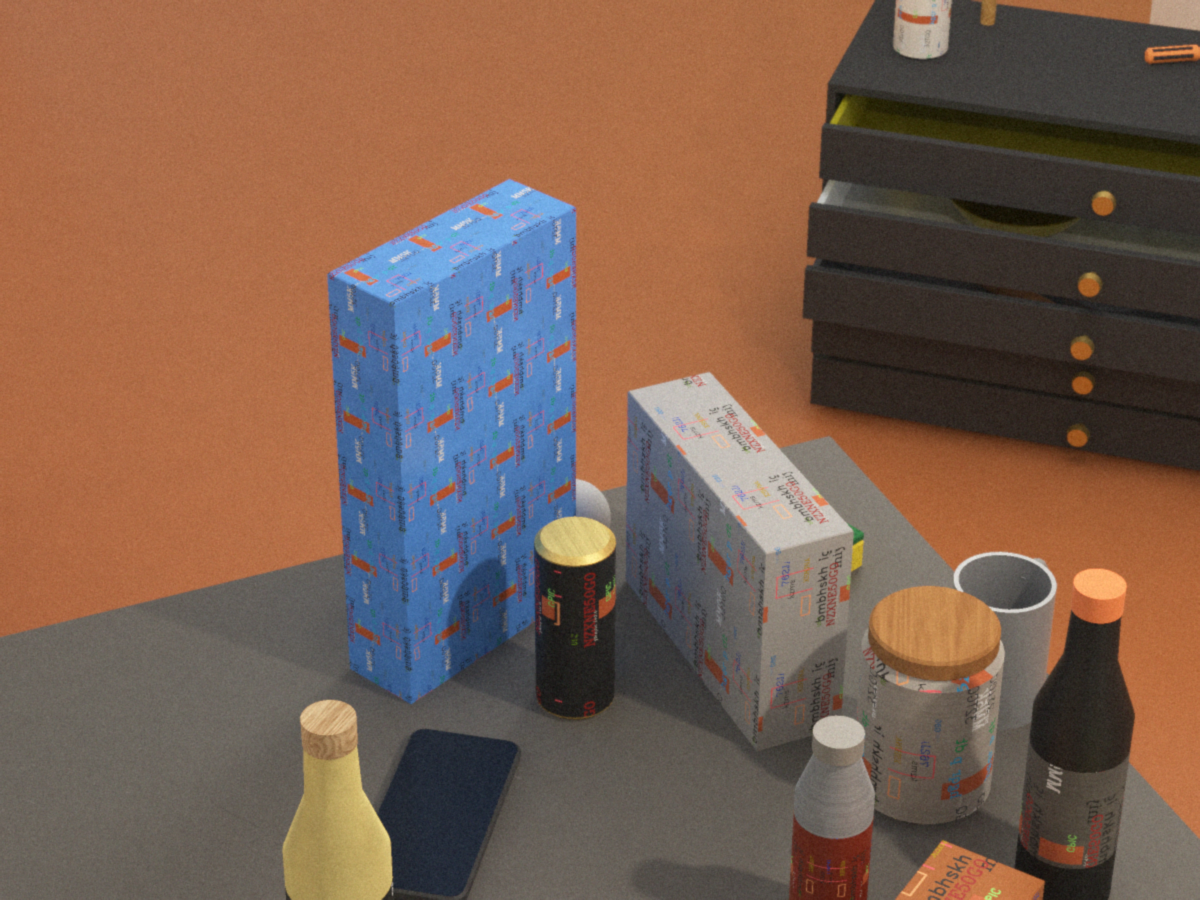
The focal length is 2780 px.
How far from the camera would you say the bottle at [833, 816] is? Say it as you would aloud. One hundred sixty-two centimetres.
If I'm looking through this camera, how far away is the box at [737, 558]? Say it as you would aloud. One hundred seventy-nine centimetres.
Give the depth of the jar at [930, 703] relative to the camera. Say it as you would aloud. One hundred seventy-one centimetres.
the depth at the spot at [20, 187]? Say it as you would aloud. Three hundred ninety-eight centimetres.
